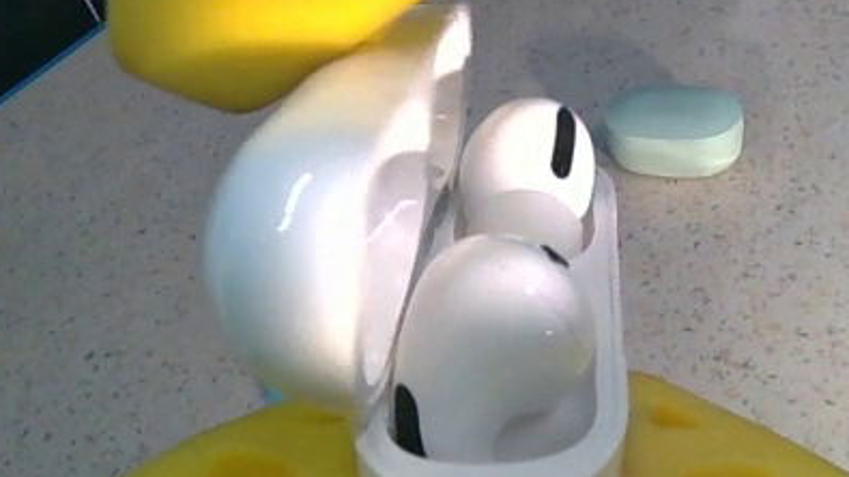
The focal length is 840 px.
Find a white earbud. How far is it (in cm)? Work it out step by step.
Position in the image: (527, 162)
Edge pixels: (463, 158), (594, 185)
Apparent size = sqrt((594 - 463)**2 + (185 - 158)**2) = 134 px
Real size ~ 1.4 cm
Depth = focal length * real size / apparent size = 840 * 1.4 / 134 = 8.8 cm
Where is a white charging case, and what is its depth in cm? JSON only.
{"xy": [332, 209], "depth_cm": 5.6}
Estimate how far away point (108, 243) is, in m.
0.410
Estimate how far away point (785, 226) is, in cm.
32.3
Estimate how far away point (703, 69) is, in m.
0.421
